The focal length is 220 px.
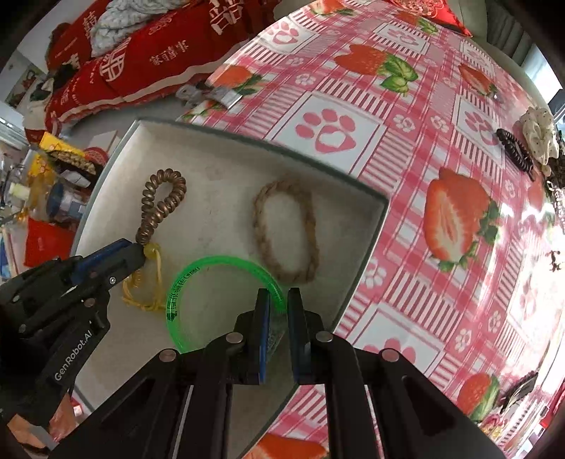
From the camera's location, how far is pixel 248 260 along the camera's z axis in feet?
0.444

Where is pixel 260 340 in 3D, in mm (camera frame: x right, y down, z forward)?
(-6, 36, 72)

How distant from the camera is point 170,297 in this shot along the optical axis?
0.125 m

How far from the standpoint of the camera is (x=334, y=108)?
15.0 cm

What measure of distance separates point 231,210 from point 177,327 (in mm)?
88

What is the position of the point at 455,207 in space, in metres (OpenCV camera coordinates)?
(0.134, -0.025, 0.121)

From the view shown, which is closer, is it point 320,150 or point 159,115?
point 320,150

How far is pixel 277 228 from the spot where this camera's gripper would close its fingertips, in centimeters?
4.5

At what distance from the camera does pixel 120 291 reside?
0.150 metres

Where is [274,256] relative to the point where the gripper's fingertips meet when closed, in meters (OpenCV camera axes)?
(-0.003, -0.027, 0.004)

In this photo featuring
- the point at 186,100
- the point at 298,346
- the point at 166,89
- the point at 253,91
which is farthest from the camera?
the point at 166,89

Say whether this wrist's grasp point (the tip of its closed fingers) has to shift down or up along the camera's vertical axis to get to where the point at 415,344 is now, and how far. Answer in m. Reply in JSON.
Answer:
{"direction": "down", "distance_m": 0.033}

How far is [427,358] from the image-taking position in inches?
4.26

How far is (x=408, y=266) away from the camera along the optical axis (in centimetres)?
12.3

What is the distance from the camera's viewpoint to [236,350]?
68 mm

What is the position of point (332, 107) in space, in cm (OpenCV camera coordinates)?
(4.6, -11.0, 15.1)

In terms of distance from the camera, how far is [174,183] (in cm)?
14.7

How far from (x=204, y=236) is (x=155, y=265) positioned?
0.047 meters

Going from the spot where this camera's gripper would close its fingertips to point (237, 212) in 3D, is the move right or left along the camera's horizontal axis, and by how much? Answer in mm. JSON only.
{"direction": "left", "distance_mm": 27}

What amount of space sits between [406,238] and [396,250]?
1.2 cm

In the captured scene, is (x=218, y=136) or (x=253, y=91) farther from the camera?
(x=253, y=91)

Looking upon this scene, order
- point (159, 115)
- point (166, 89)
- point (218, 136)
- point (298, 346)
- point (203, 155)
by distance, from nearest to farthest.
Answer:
point (298, 346), point (218, 136), point (203, 155), point (166, 89), point (159, 115)

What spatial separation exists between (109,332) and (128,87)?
1.255 meters

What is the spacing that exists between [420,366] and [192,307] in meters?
0.165

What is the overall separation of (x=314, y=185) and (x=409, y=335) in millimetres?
116

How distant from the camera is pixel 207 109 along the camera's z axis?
0.176 meters

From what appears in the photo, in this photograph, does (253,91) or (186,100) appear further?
(186,100)
